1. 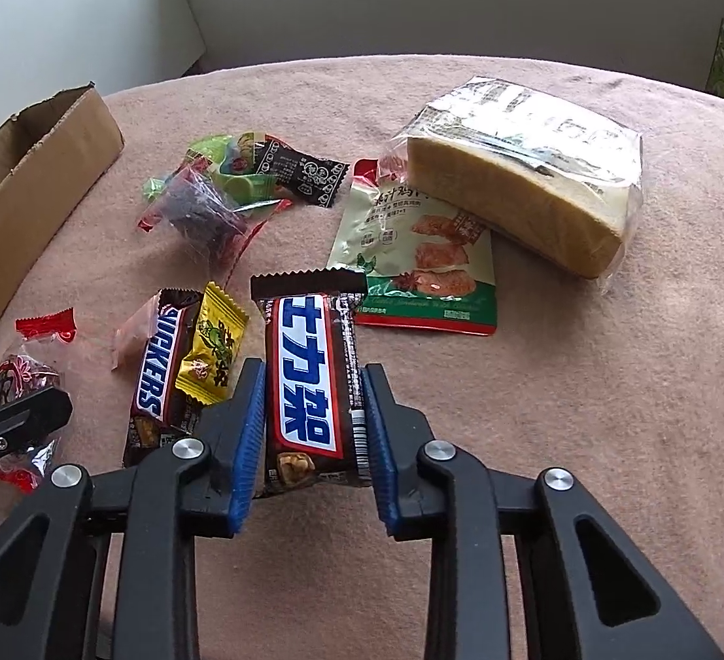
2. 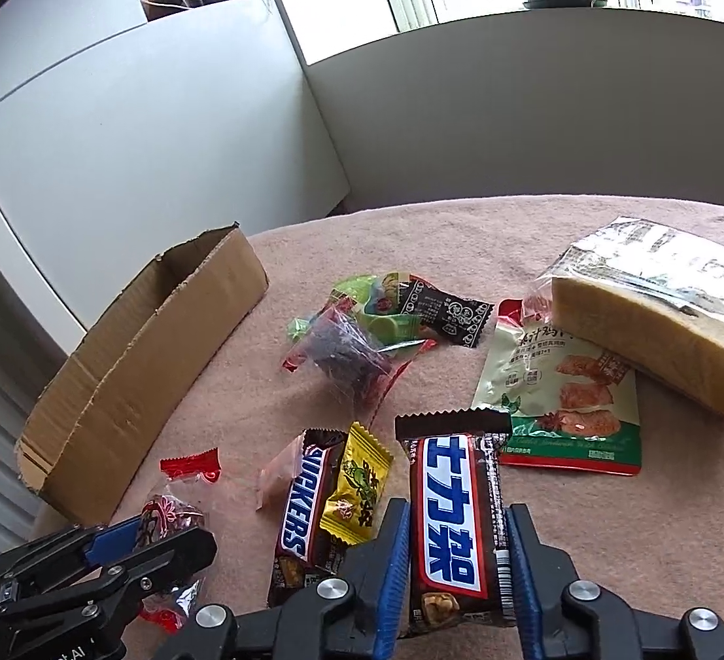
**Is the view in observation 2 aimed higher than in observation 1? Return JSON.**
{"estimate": "yes"}

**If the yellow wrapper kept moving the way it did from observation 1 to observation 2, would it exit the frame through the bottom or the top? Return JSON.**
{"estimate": "the bottom"}

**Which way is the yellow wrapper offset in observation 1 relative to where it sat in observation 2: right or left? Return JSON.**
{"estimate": "left"}

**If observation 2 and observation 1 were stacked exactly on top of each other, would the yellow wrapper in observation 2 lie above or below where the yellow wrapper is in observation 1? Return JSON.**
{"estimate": "below"}

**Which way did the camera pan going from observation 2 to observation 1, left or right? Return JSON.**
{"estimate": "right"}

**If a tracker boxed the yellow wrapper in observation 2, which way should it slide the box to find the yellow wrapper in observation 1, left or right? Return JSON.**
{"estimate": "left"}

